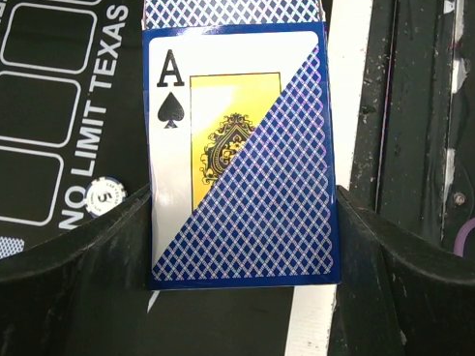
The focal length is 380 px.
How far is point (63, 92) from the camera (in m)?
0.39
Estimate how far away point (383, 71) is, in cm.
39.8
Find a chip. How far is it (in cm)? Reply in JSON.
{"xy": [104, 193], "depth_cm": 36.0}
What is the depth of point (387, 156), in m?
0.38
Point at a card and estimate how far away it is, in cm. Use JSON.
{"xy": [215, 84], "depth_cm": 13.0}
